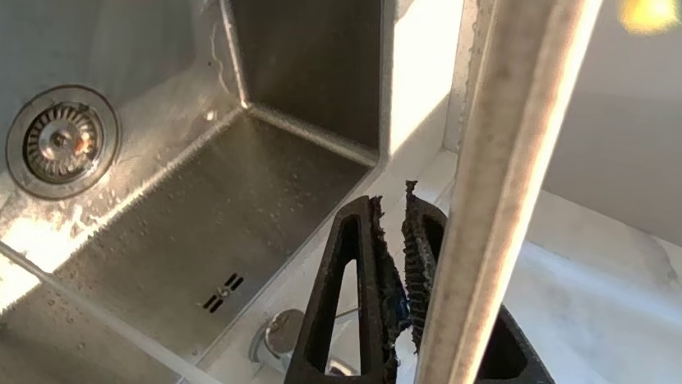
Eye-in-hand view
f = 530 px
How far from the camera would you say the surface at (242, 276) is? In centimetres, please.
55.5
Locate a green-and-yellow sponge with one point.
no green-and-yellow sponge in view
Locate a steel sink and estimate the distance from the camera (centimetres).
(159, 265), 55.9 cm
